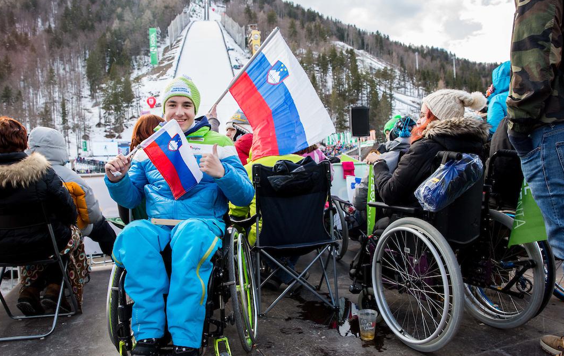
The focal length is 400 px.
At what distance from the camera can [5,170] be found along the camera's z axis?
283 centimetres

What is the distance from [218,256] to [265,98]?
174 cm

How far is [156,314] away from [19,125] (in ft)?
6.95

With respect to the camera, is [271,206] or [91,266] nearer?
[271,206]

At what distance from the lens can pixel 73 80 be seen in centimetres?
7213

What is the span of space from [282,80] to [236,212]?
1.21 meters

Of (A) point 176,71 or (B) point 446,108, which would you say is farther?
(A) point 176,71

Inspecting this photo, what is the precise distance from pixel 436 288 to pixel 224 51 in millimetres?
60403

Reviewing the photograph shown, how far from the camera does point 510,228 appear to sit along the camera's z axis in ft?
7.40

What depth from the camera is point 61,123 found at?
59.0 m

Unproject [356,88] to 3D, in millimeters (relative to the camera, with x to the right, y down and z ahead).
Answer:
(13002, -15522, 70001)

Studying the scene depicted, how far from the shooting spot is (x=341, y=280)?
3759 mm

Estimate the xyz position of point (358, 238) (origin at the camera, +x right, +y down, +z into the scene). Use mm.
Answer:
(938, 743, 4933)

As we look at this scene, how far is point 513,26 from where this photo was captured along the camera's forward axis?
1.76 m

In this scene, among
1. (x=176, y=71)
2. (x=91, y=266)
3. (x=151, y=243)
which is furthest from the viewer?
(x=176, y=71)

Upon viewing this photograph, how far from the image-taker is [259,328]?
274 centimetres

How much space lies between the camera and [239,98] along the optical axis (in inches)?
140

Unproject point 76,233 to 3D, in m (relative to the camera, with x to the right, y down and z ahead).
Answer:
(-1.70, 0.46, 3.37)

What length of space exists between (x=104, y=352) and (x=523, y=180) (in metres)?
2.68

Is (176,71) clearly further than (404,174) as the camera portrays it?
Yes

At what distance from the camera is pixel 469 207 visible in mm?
2243

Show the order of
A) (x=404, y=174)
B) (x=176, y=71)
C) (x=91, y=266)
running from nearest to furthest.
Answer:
(x=404, y=174), (x=91, y=266), (x=176, y=71)

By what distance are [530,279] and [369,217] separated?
1.09 meters
